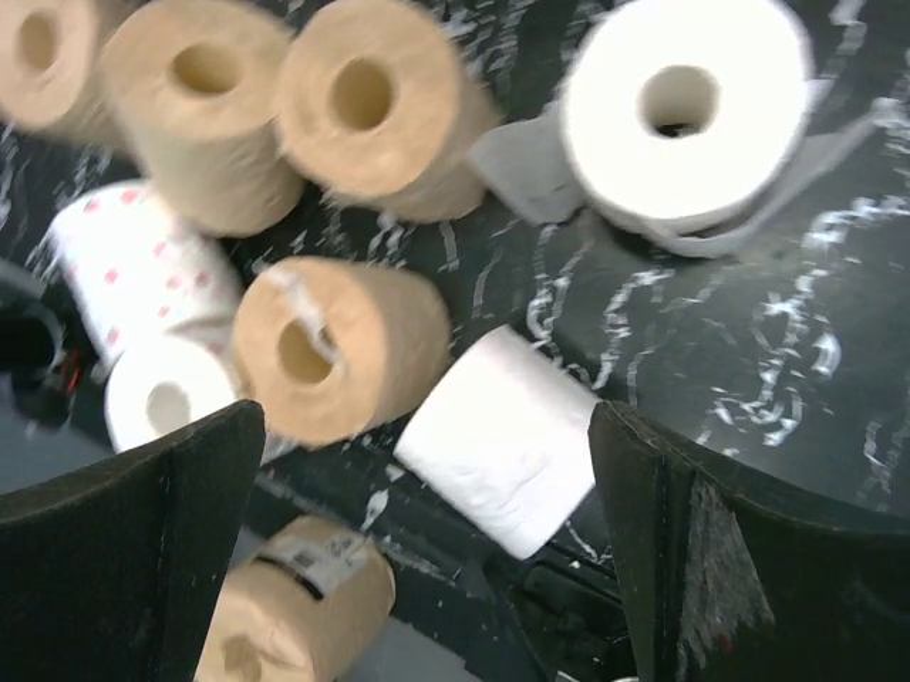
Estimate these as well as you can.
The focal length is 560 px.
Is the loose-sheet roll at (339, 341) small enough across to fit a 0.24 m opening? Return JSON. Answer: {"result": true}
I want to know how far the loose-sheet roll at (339, 341) is from the camera. I need it in metres. Return JSON. Answer: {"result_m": 0.323}
Camera distance of the plain white roll at (721, 67) in metres? Return JSON. Answer: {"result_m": 0.256}
The loose-sheet roll at (339, 341) and the tan roll at (393, 95): distance in metres? Return JSON. Answer: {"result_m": 0.147}
